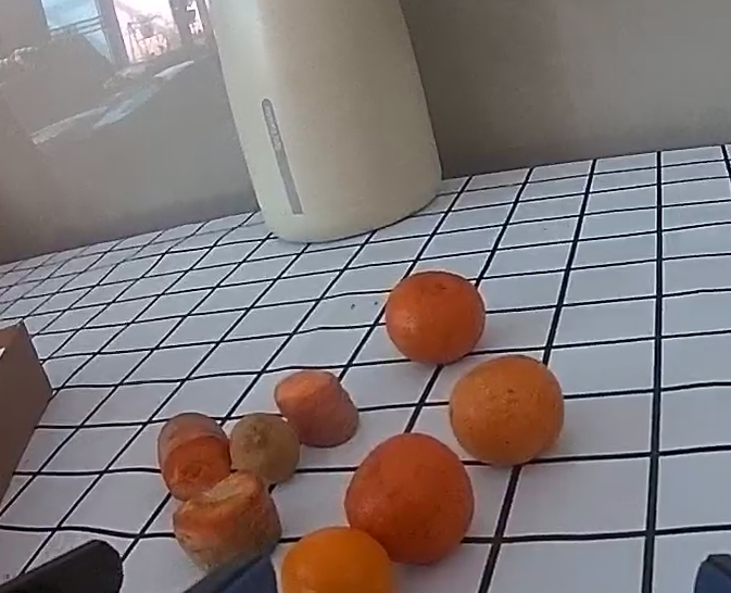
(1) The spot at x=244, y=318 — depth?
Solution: It's roughly 47 centimeters from the lens.
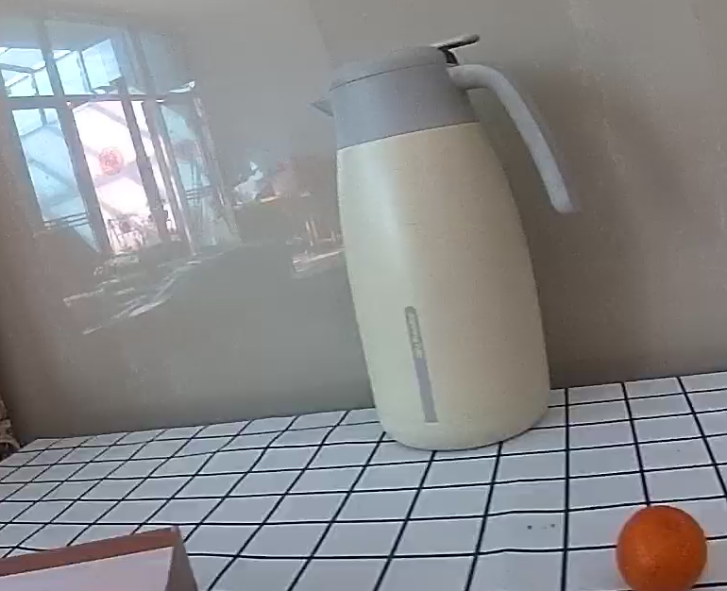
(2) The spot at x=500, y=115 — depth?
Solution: It's roughly 52 centimeters from the lens.
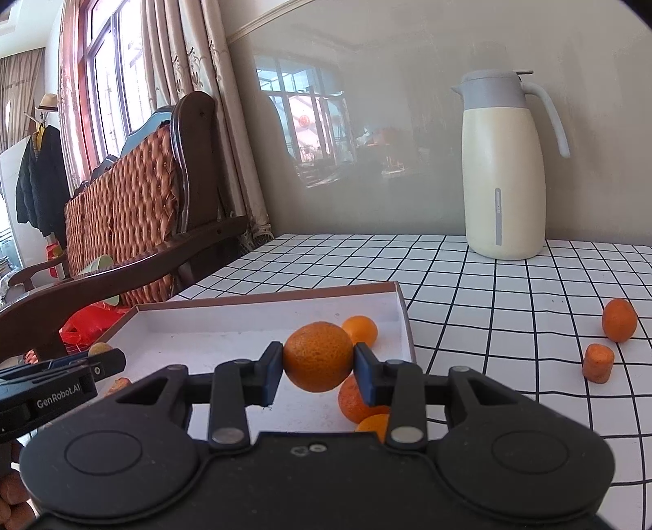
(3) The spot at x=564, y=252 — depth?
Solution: It's roughly 35 centimeters from the lens.
